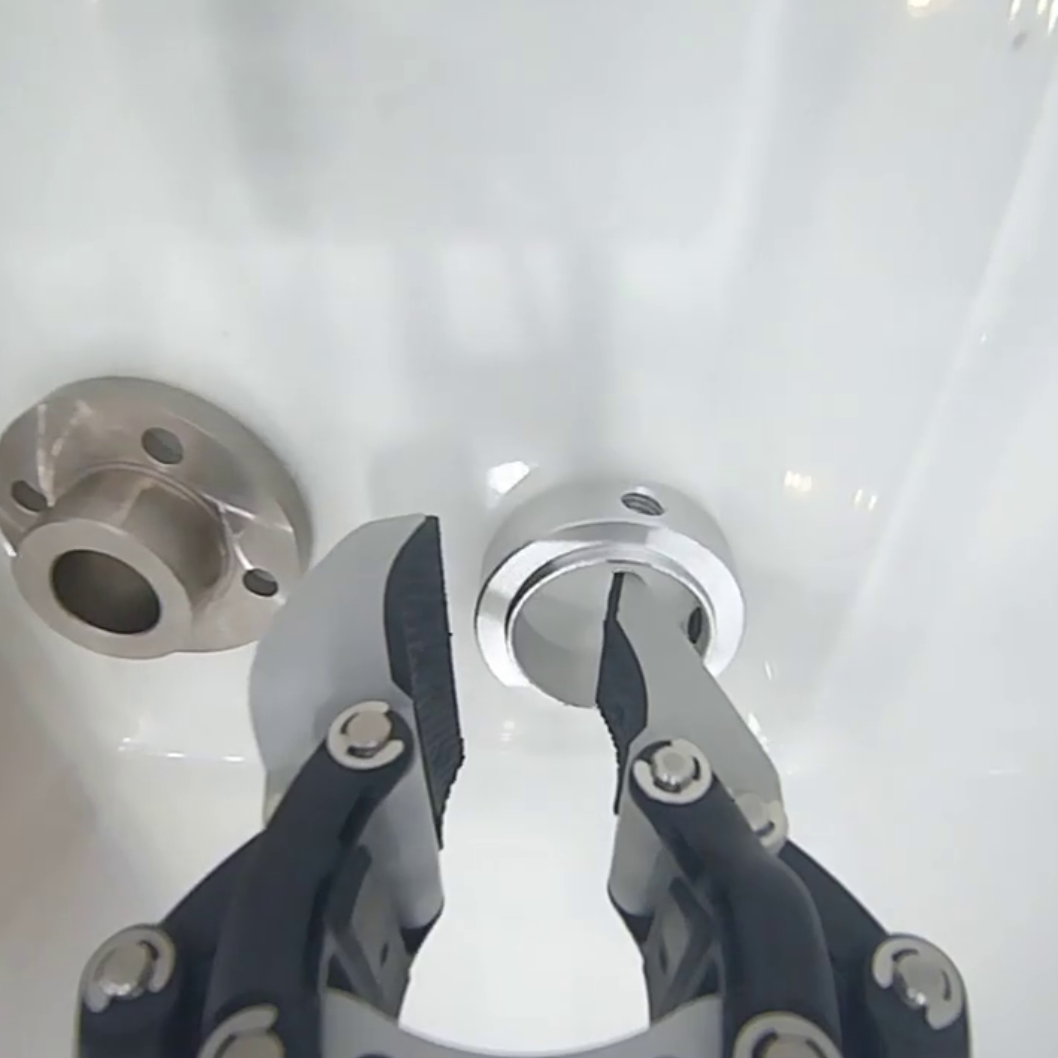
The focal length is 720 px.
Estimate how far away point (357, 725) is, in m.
0.088
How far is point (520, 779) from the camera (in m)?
0.178
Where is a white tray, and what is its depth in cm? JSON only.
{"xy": [936, 245], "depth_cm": 10.1}
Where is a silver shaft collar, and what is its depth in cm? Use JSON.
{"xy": [608, 506], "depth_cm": 12.1}
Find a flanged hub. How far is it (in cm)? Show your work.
Position in the image: (146, 534)
Endpoints: (132, 378), (169, 654)
Apparent size = √((169 − 132)² + (654 − 378)²) = 278 px
Real size ≈ 4.6 cm
Distance = focal length × real size / apparent size = 720 × 4.6 / 278 = 11.9 cm
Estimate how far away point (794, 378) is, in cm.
11.4
